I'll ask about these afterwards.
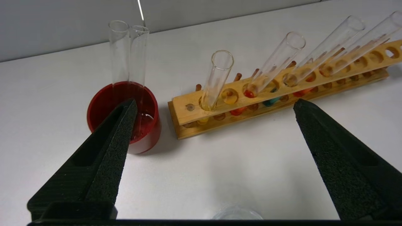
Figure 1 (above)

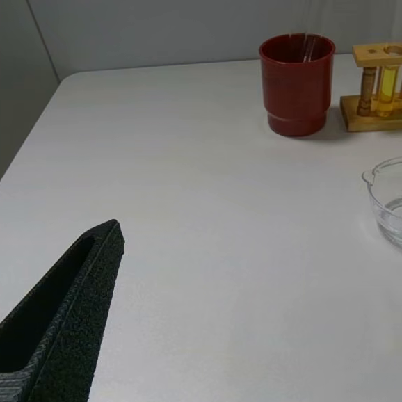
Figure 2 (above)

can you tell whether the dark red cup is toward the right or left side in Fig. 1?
Left
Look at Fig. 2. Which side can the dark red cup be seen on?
Right
